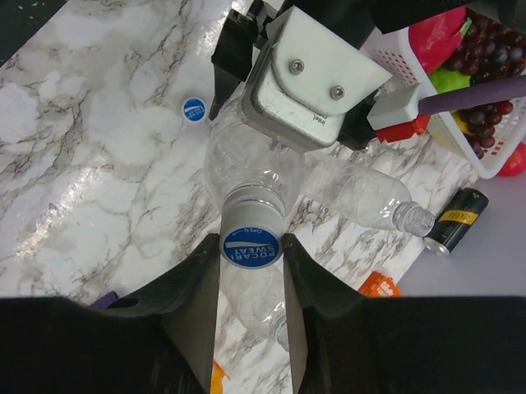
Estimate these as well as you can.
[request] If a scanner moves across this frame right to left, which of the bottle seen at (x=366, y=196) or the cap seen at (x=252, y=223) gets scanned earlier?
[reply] the bottle
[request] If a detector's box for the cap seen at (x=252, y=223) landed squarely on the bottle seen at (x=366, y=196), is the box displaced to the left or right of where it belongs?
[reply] right
